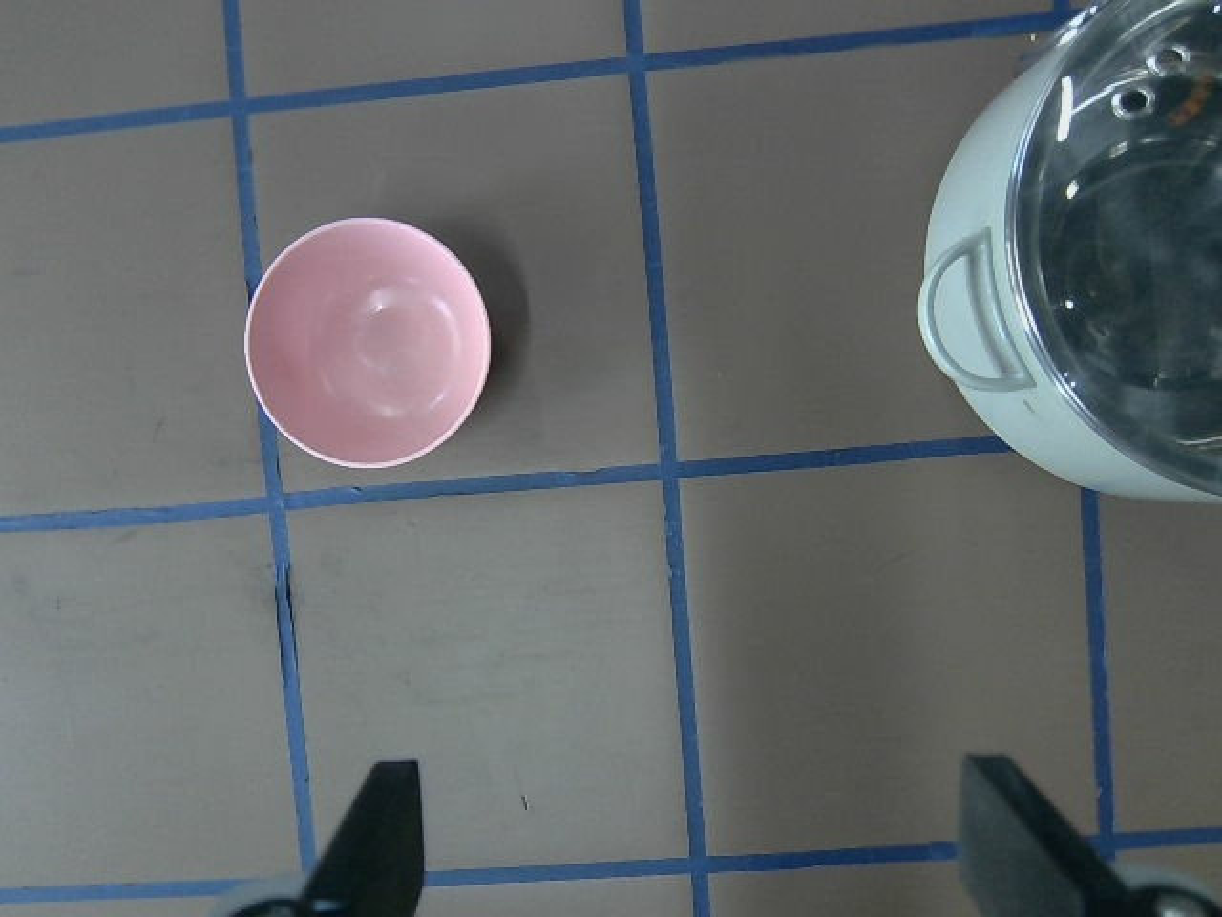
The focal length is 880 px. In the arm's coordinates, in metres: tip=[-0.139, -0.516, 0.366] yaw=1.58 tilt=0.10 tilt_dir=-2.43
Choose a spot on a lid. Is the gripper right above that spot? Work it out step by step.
Lid: pixel (1117, 180)
Spot straight below the gripper: (678, 540)
Offset right in the image: about 0.232 m
Offset up in the image: about 0.194 m
Image right, in the arm's axes = (cos(yaw), sin(yaw)) = (cos(1.58), sin(1.58)) = (-0.009, 1.000)
Image up, in the arm's axes = (-sin(yaw), cos(yaw)) = (-1.000, -0.009)
Move = offset right * image right + offset up * image up = 0.232 * (-0.009, 1.000) + 0.194 * (-1.000, -0.009) = (-0.196, 0.230) m
Goal = tip + move = (-0.139, -0.516) + (-0.196, 0.230) = (-0.335, -0.286) m
Length of the move = sqrt((-0.196)^2 + 0.230^2) = 0.302 m
Lined up (within 0.02 m)? 0.302 >= 0.02, so no
